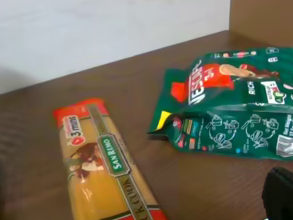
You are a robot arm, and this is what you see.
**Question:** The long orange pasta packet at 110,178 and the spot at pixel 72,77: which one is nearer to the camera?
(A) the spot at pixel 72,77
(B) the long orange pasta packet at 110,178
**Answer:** B

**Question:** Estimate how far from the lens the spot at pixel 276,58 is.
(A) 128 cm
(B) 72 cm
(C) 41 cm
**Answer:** C

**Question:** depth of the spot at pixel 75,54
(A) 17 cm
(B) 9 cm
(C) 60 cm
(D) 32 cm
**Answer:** C

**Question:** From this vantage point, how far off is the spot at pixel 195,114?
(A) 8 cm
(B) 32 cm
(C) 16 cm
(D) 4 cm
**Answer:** B

